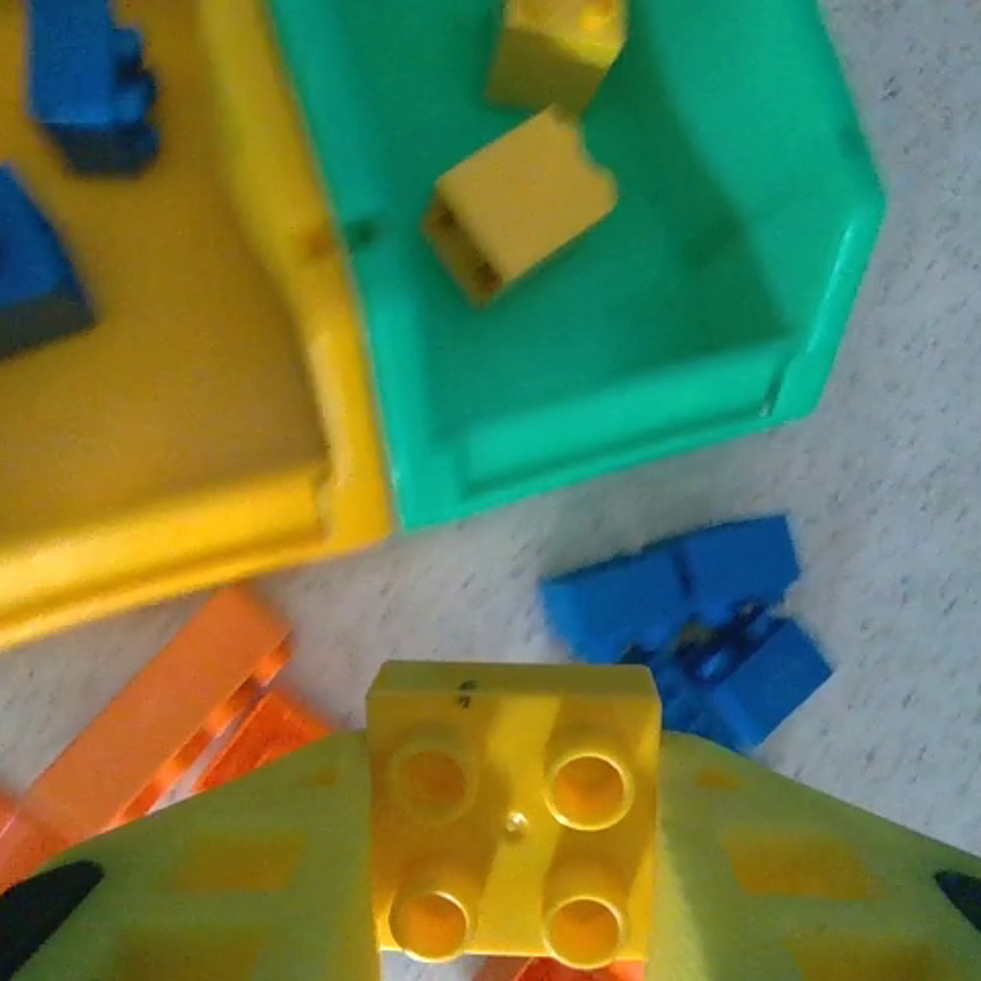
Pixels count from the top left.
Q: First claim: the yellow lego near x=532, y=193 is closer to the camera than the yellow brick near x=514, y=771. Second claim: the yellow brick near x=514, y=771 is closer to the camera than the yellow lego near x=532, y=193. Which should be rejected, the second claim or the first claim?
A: the first claim
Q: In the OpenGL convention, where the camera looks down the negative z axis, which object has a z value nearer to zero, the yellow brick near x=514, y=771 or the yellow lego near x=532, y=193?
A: the yellow brick
